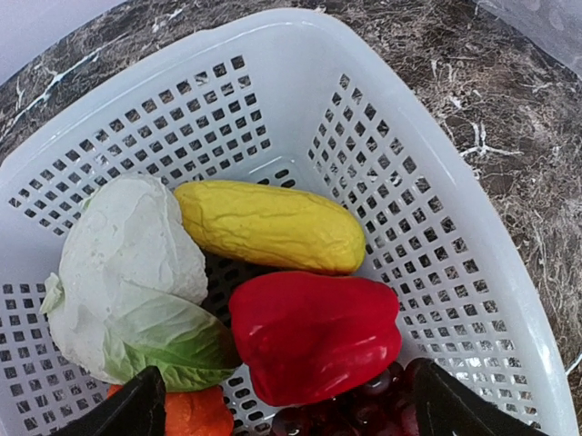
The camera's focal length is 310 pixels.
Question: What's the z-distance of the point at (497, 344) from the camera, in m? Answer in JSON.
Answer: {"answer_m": 0.111}

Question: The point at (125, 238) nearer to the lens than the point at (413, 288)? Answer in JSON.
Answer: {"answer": true}

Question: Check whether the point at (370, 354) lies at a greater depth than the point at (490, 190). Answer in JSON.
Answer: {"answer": false}

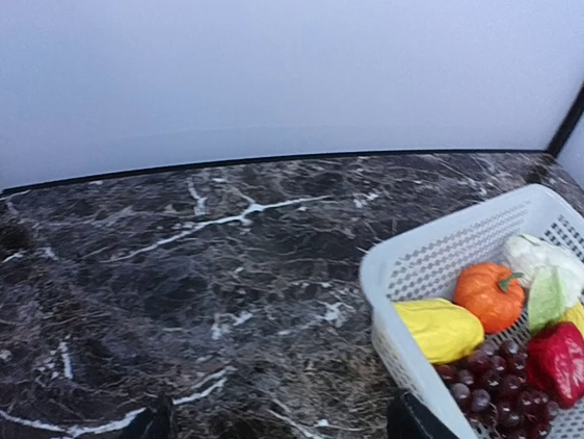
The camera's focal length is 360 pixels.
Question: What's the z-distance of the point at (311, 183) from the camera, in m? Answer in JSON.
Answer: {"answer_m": 0.480}

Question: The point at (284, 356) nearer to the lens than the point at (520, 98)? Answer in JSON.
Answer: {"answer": true}

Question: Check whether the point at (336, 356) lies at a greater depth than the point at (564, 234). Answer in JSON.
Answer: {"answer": false}

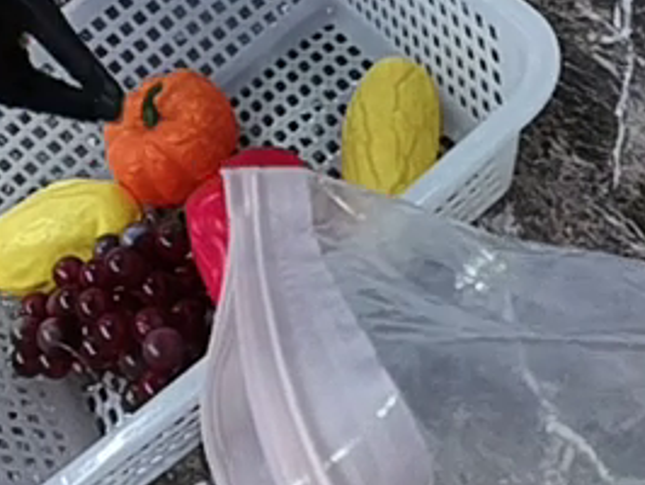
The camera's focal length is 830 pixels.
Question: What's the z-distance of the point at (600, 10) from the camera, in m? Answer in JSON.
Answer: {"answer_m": 0.439}

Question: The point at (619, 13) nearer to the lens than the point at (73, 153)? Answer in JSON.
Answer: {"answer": true}

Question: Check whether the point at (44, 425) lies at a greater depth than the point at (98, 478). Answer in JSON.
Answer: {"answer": true}

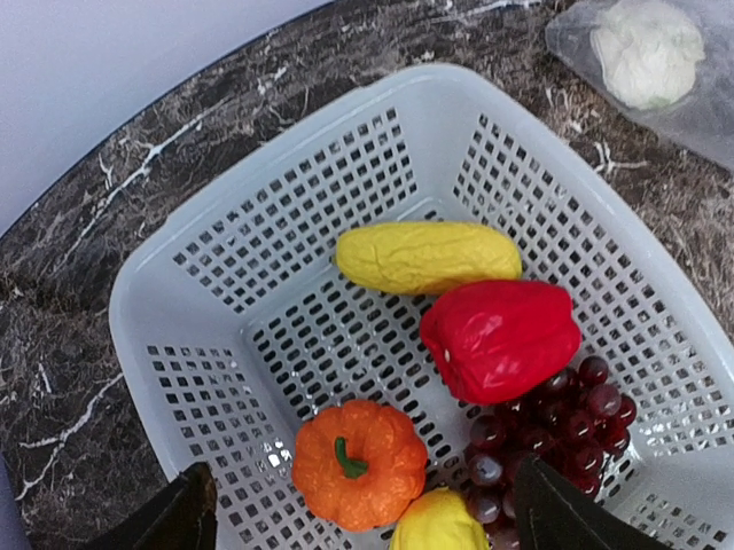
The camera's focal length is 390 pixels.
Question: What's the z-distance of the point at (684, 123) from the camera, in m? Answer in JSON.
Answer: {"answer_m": 0.276}

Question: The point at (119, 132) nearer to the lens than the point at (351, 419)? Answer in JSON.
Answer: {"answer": false}

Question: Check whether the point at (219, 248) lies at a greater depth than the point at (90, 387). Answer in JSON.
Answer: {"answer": false}

